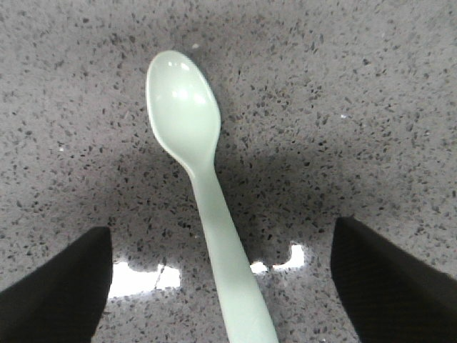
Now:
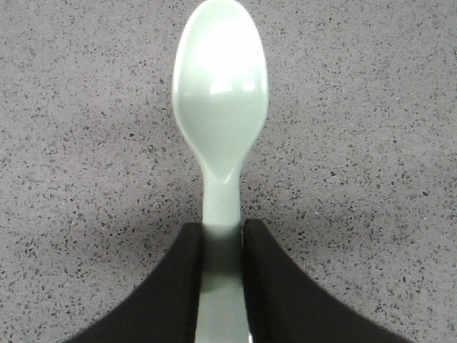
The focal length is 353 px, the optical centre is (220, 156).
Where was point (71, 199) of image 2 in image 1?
[18, 114]
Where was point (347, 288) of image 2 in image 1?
[378, 207]
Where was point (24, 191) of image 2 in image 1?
out of view
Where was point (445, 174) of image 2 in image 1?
out of view
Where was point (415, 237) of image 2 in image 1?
out of view
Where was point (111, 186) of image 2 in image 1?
[67, 93]
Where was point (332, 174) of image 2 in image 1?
[363, 63]
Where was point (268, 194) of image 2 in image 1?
[277, 95]
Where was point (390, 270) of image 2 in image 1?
[433, 183]
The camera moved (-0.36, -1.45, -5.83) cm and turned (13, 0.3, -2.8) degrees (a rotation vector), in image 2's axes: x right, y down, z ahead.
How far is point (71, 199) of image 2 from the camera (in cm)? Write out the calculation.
Same point in image 1: (18, 114)
Lens distortion: small
Without the rotation = (18, 114) rotated by (-13, -0.3, 2.8) degrees = (17, 185)
Parallax in x = 17 − 71 = -54 px
Pixels from centre = 17 − 220 = -203 px
Depth = (focal length × move right − pixels from centre × move ahead) / parallax = (353 × (-0.36) − (-203) × (-5.83)) / (-54) = (-127.08 − 1183.49) / (-54) = -1310.57 / (-54) = 24.3 cm
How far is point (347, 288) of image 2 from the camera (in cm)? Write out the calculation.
Same point in image 1: (378, 207)
Lens distortion: small
Without the rotation = (378, 207) rotated by (-13, -0.3, 2.8) degrees = (381, 301)
Parallax in x = 381 − 347 = 34 px
Pixels from centre = 381 − 220 = 161 px
Depth = (focal length × move right − pixels from centre × move ahead) / parallax = (353 × (-0.36) − 161 × (-5.83)) / 34 = (-127.08 − (-938.63)) / 34 = 811.55 / 34 = 23.9 cm
